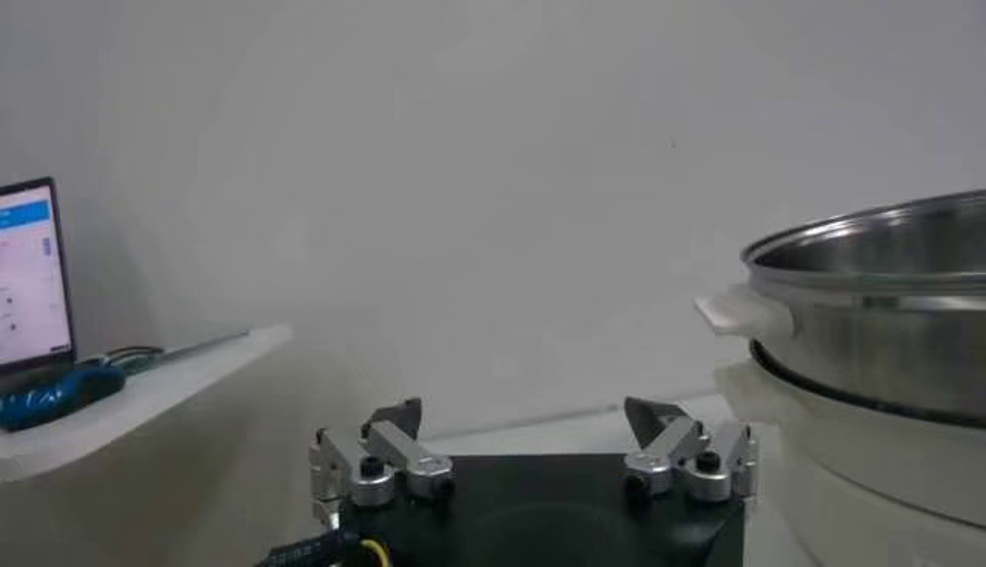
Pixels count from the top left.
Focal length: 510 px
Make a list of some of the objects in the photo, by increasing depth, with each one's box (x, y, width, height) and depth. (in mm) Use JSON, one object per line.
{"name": "stainless steel pot", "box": [696, 191, 290, 234], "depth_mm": 249}
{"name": "white electric cooker", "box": [715, 359, 271, 208], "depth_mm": 298}
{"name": "laptop", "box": [0, 177, 75, 216], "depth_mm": 644}

